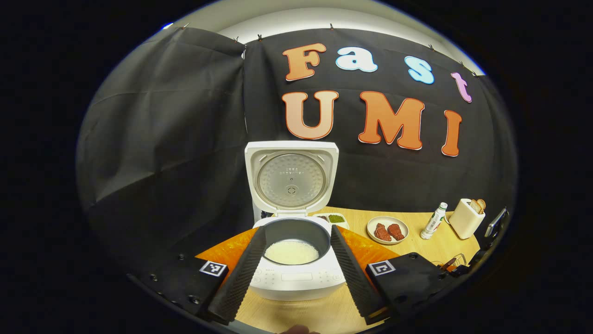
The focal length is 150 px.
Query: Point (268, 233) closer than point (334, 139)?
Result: yep
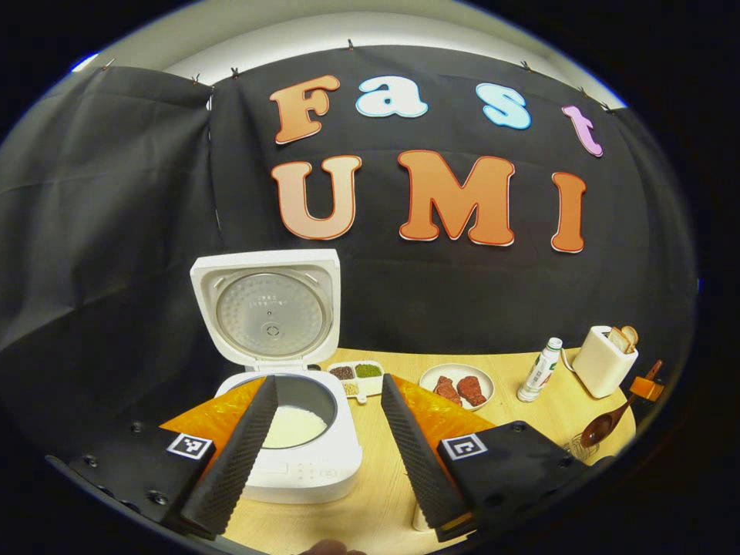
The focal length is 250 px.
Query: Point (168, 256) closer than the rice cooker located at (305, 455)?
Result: nope
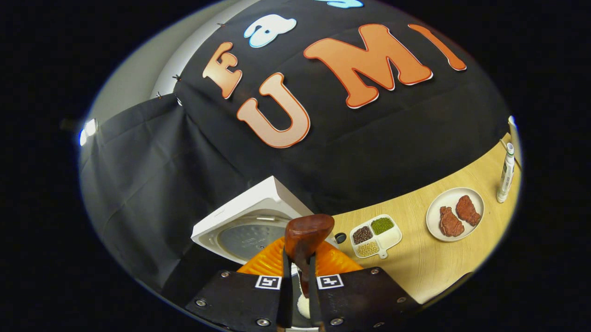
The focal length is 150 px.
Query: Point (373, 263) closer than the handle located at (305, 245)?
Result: nope
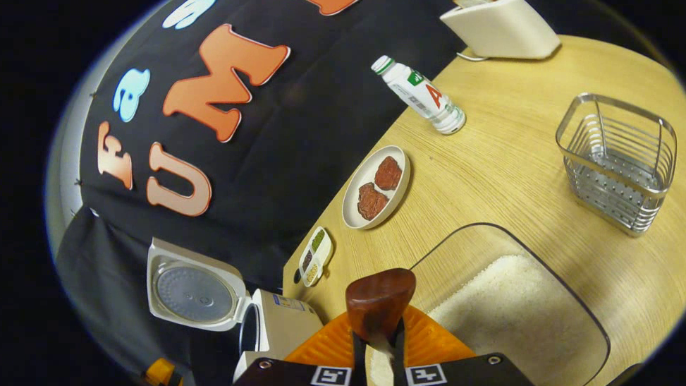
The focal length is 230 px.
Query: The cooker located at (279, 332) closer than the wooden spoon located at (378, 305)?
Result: nope
